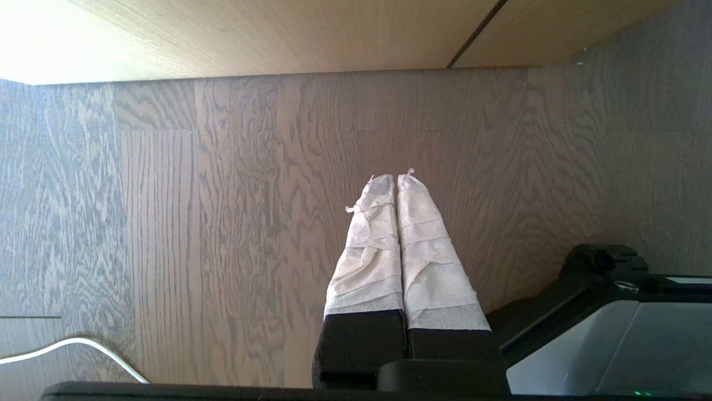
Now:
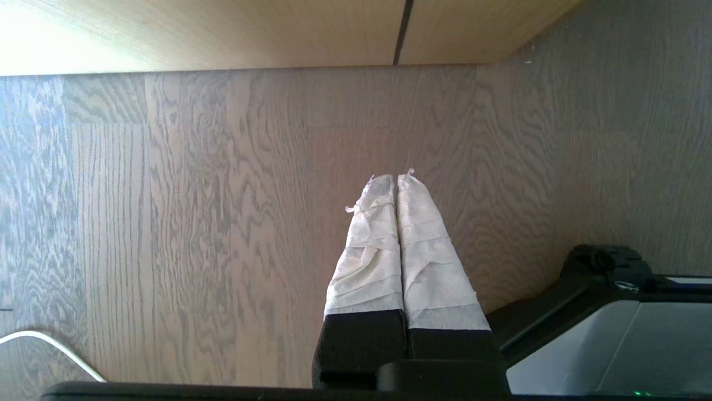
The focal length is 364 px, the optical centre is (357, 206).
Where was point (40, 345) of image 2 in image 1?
[89, 351]
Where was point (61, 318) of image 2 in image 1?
[110, 325]
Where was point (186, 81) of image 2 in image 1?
[236, 86]
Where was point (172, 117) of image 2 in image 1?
[222, 123]
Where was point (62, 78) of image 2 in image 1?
[112, 85]
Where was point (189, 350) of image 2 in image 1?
[237, 355]
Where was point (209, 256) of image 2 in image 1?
[258, 261]
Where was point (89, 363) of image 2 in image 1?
[137, 370]
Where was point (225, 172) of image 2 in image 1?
[275, 177]
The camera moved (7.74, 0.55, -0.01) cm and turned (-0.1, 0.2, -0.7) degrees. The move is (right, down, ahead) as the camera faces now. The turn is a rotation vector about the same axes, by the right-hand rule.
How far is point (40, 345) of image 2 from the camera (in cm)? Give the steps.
In image 1: (89, 351)
Lens distortion: small
With the camera's turn undone = (89, 351) rotated by (0.1, -0.2, 0.7) degrees = (85, 347)
Shift in x = 85 - 40 = 45 px
Pixels from centre = 85 - 357 = -272 px
Depth = (focal length · move right - pixels from centre · move ahead) / shift = (364 · 7.74 - (-272) · (-0.01)) / 45 = (2817.36 - 2.72) / 45 = 2814.64 / 45 = 62.5 cm
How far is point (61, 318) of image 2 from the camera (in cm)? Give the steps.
In image 1: (110, 325)
Lens distortion: small
With the camera's turn undone = (110, 325) rotated by (0.1, -0.2, 0.7) degrees = (107, 322)
Shift in x = 107 - 61 = 46 px
Pixels from centre = 107 - 357 = -250 px
Depth = (focal length · move right - pixels from centre · move ahead) / shift = (364 · 7.74 - (-250) · (-0.01)) / 46 = (2817.36 - 2.5) / 46 = 2814.86 / 46 = 61.2 cm
